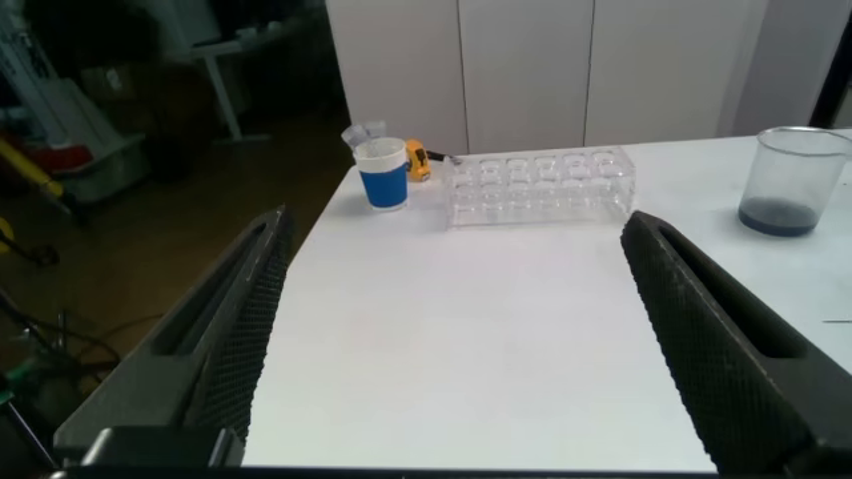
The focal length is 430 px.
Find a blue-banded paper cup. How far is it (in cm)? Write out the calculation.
Location: (380, 153)
Opposite edges: (380, 139), (380, 209)
Apparent size = 209 − 139 = 70 px
Real size ≈ 10.5 cm
Depth = focal length × real size / apparent size = 430 × 10.5 / 70 = 64.5 cm
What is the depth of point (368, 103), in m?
1.32
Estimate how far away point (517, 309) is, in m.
0.44
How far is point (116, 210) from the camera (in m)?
2.67
